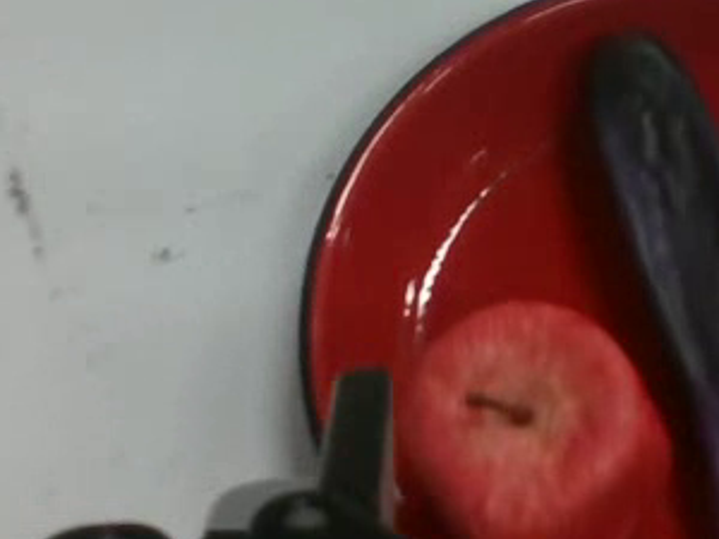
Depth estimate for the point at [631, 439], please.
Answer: Roughly 37.3 cm
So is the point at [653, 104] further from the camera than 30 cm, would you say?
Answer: Yes
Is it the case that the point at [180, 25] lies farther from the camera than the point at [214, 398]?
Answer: Yes
